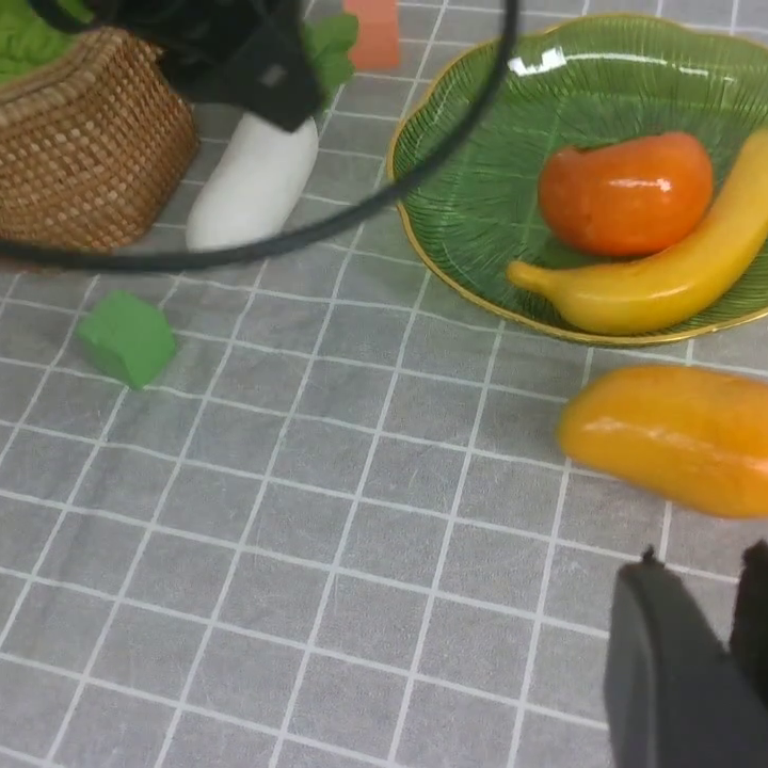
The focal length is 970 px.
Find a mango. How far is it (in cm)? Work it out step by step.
Pixel: (704, 440)
Endpoints: (683, 505), (728, 373)
Apparent span = √((728 − 683)² + (505 − 373)²) = 139 px
Actual span ≈ 6.2 cm
Depth = focal length × actual span ÷ apparent span = 970 × 6.2 ÷ 139 = 43.3 cm
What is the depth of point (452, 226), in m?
0.569
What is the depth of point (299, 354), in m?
0.536
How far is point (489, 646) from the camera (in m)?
0.432
